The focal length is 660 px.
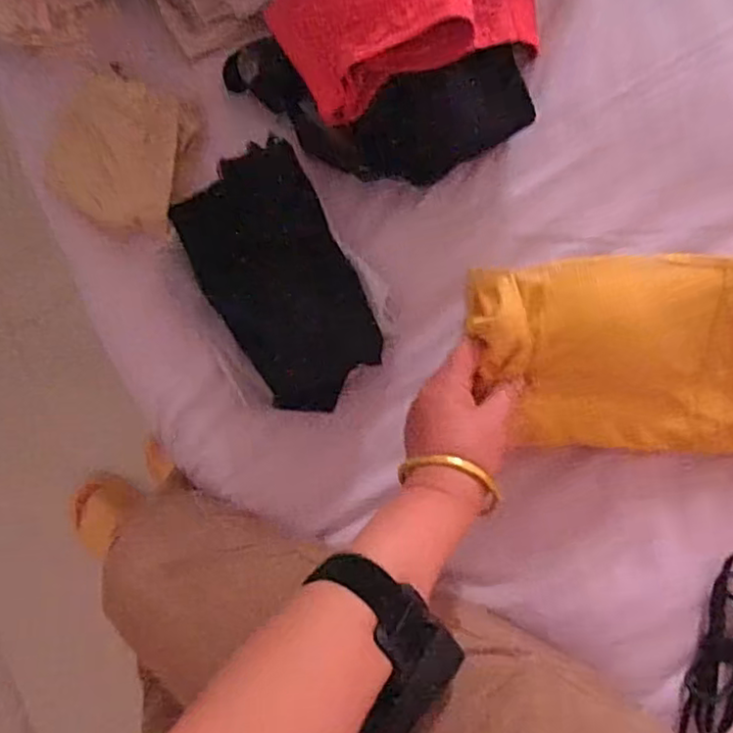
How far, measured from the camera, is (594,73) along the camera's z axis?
1.625 feet

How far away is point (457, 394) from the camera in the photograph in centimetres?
40.7

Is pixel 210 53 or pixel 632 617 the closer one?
pixel 632 617

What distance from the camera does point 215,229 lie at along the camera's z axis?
492mm

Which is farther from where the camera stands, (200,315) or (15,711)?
(15,711)

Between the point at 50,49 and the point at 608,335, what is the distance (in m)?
0.51

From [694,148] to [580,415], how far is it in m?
0.22

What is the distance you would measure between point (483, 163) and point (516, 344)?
16.3cm

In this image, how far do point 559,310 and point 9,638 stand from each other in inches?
41.82

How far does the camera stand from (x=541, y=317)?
42.1 centimetres

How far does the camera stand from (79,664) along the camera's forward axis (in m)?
1.10

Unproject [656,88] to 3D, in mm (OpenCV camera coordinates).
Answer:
(216, -207, 490)

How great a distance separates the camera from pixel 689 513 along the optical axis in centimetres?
47.4

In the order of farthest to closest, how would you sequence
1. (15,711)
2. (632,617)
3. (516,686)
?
1. (15,711)
2. (632,617)
3. (516,686)

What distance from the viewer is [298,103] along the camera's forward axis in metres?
0.50

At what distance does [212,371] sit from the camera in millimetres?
523

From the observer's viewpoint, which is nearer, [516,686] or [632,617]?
[516,686]

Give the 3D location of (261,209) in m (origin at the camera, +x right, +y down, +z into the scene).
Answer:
(-0.079, -0.117, 0.491)

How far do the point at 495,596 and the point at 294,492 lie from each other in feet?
0.55

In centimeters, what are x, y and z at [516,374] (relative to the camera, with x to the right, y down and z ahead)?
(9.9, 0.5, 43.1)

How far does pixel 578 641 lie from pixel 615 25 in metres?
0.46

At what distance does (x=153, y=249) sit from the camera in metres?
0.52

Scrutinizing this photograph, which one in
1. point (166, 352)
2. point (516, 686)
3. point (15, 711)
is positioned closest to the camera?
point (516, 686)
